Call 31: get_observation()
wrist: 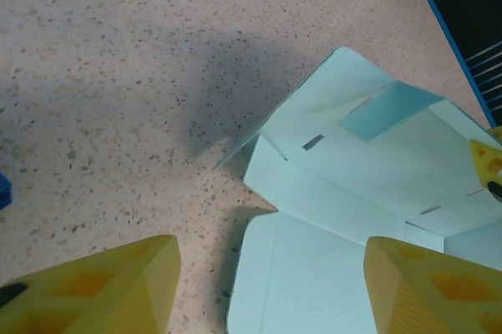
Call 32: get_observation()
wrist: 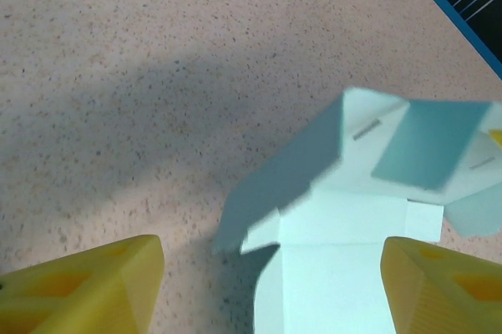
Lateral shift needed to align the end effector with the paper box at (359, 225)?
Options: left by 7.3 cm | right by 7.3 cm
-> right by 7.3 cm
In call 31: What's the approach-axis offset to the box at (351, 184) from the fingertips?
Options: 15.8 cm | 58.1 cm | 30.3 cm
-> 15.8 cm
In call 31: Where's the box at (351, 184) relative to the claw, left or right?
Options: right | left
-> right
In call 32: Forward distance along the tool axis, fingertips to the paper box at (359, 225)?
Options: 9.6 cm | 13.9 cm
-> 13.9 cm
